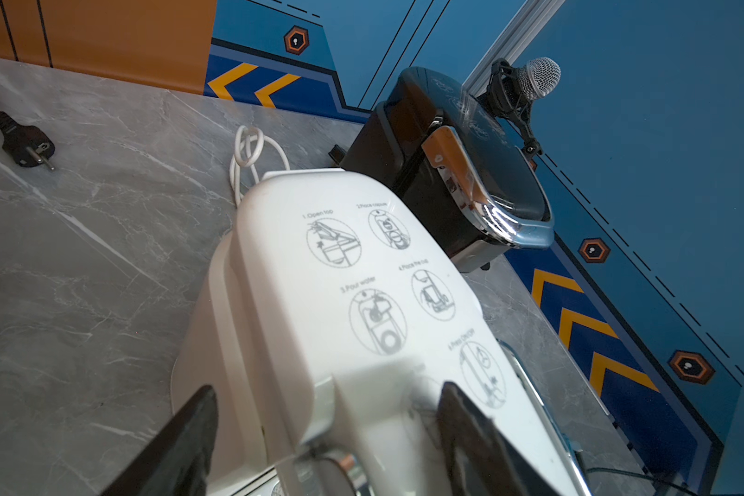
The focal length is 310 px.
> Move the jaws to point at the white machine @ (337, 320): how far each way? Reply in plain English.
Getting the TCP in line with the white machine takes 0.3 centimeters right and 1.3 centimeters up.
> If the hand keeps moving straight where it points, how far until the fingertips are level with the white machine? Reply in plain English.
The fingertips would draw level with the white machine after a forward move of 1.8 centimeters.
